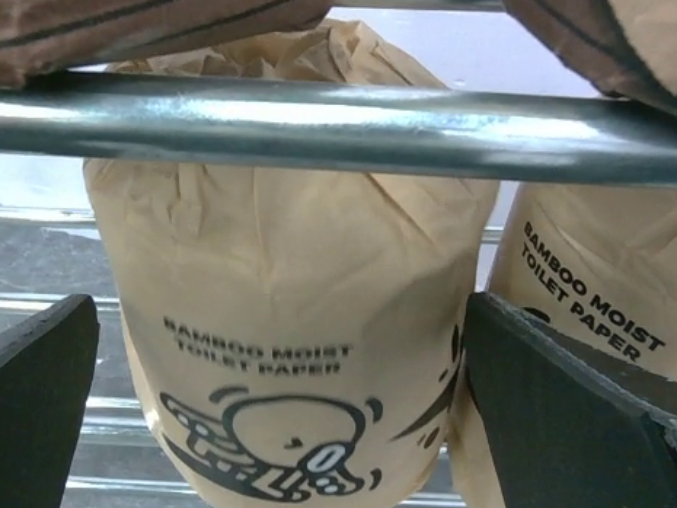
How far away from the viewer does pixel (641, 412) sit?
The estimated depth of pixel (641, 412) from the camera is 82 mm.

Which is nearer to us in this shot, pixel (623, 255) or pixel (9, 272)?
Between pixel (623, 255) and pixel (9, 272), the one that comes first in depth is pixel (623, 255).

Length of the straight line joining pixel (165, 278) and pixel (623, 255)?
The 3D distance between pixel (165, 278) and pixel (623, 255) comes to 94 mm.

Compute the depth of pixel (51, 112) in camera coordinates.
Measured from the camera, pixel (51, 112) is 66 mm away.

please estimate depth for pixel (137, 492)
The distance between the lens and pixel (137, 492) is 392 mm.

